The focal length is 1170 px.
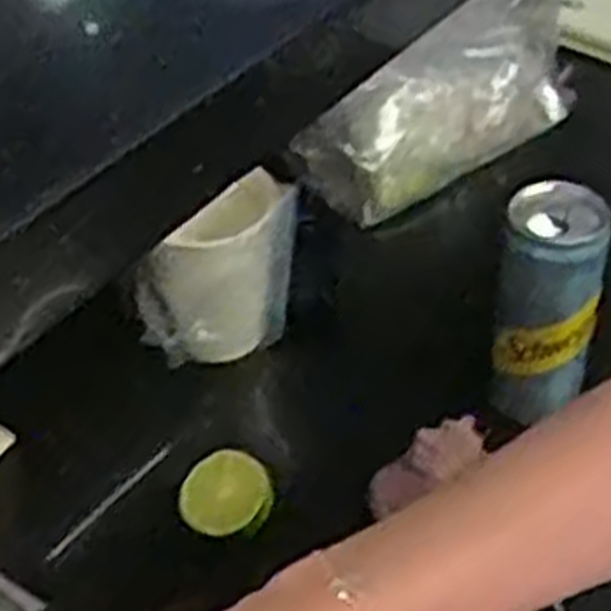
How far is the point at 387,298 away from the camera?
827 mm

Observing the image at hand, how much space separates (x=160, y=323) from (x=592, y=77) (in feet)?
1.49

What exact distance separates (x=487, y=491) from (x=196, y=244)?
37.4 centimetres

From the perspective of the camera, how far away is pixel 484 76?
0.87 metres

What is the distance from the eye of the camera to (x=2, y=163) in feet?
8.80

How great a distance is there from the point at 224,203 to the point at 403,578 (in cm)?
39.4

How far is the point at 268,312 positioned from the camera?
706 millimetres

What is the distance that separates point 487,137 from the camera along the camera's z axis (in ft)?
2.94

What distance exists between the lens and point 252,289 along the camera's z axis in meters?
0.69

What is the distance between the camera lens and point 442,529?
33.1 centimetres

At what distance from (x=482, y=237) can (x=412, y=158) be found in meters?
0.07

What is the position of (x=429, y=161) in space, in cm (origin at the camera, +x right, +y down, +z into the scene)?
(8.8, -10.1, 84.1)

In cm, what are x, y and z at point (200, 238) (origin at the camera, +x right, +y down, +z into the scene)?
(-6.0, -3.7, 68.2)

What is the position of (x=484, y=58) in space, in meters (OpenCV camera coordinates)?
(0.131, -0.178, 0.870)

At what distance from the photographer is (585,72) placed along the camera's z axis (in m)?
0.97

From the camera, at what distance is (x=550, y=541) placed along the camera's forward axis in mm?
336
